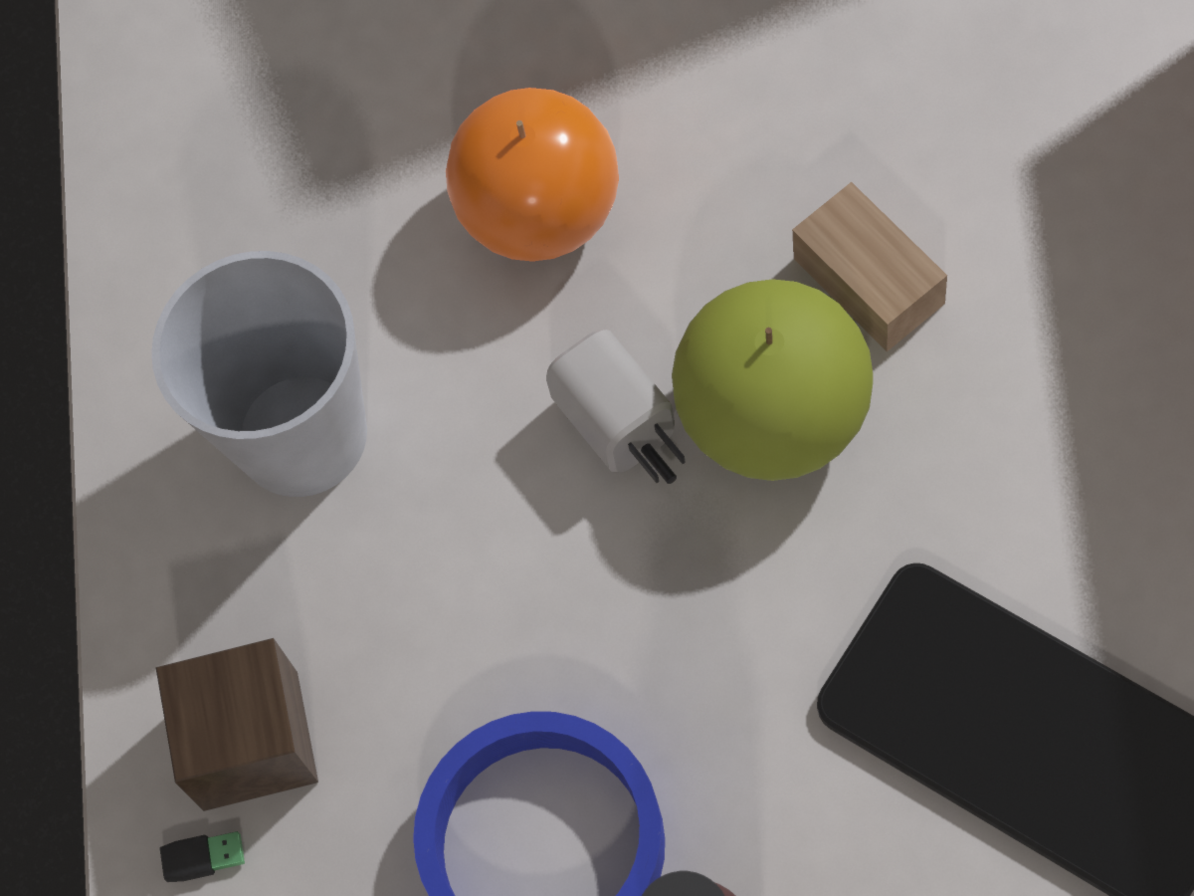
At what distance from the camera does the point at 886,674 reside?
37.36 inches

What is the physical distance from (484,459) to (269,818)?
16.5 centimetres

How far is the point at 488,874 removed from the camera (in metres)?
0.943

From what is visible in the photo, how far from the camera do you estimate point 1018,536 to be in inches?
38.32

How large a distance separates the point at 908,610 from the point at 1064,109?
0.758 ft

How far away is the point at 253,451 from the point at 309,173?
17.1cm

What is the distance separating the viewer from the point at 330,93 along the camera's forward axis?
3.532 feet

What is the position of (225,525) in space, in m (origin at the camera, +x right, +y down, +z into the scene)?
(-0.149, 0.031, 1.006)

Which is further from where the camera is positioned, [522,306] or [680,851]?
[522,306]

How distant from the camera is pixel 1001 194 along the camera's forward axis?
40.50 inches

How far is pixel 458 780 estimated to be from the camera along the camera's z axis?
3.089 feet

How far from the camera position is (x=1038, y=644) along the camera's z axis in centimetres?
94.8

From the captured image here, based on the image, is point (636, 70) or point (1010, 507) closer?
point (1010, 507)

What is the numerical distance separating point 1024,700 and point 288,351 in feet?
1.050

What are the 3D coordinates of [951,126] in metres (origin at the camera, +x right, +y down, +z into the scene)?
(0.147, -0.133, 1.043)

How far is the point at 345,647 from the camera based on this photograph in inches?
38.66

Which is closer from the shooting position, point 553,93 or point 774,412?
point 774,412

